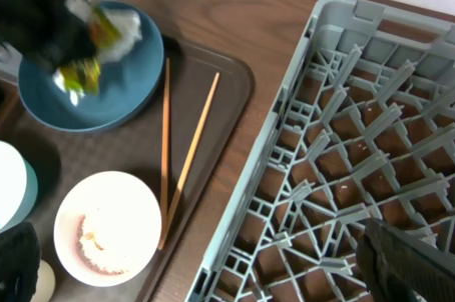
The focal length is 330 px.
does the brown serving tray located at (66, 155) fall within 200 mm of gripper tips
no
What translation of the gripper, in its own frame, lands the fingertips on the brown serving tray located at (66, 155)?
left 173 mm / down 141 mm / forward 311 mm
